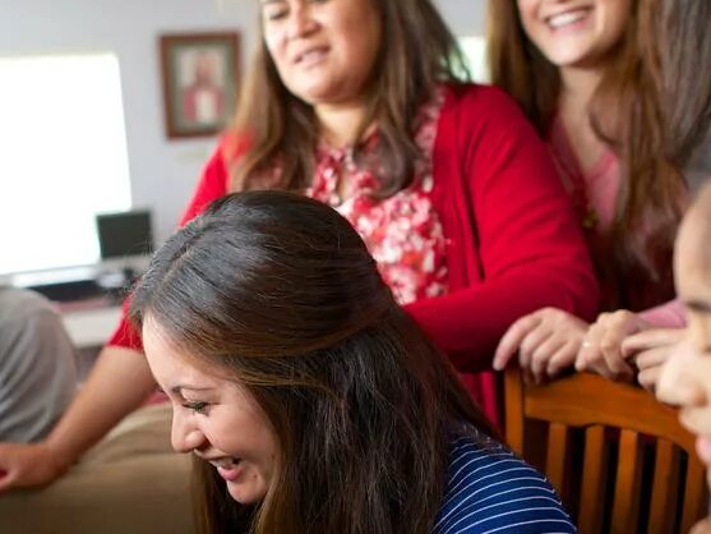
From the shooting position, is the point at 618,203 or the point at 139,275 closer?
the point at 139,275

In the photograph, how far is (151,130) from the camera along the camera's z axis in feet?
20.8

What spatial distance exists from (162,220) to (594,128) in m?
5.08

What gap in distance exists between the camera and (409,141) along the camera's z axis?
4.99 ft

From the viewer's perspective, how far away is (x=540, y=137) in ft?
5.58

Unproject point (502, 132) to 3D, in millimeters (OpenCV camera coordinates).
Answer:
(216, -202, 1502)

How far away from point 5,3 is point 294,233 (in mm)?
5580

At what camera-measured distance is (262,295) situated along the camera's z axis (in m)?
0.97

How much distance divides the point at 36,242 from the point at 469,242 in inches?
203

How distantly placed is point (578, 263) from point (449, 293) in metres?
0.18

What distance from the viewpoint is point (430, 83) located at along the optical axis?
1577mm

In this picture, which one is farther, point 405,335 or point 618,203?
point 618,203

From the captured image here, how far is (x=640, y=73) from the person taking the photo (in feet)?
5.34

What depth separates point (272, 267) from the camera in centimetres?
97

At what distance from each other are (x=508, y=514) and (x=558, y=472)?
0.86 ft

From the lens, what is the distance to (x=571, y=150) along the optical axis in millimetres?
1716

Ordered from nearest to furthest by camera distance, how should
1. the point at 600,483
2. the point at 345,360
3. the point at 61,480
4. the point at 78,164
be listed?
the point at 345,360, the point at 600,483, the point at 61,480, the point at 78,164

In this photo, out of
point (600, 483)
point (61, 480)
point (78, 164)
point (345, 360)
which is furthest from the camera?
point (78, 164)

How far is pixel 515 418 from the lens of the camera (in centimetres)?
127

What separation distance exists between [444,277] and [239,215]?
584mm

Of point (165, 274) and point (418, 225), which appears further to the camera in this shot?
point (418, 225)

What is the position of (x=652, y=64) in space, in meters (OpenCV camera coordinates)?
(0.45, -0.31, 1.58)

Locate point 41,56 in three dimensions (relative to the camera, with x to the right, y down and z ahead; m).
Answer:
(-2.01, -1.35, 6.02)
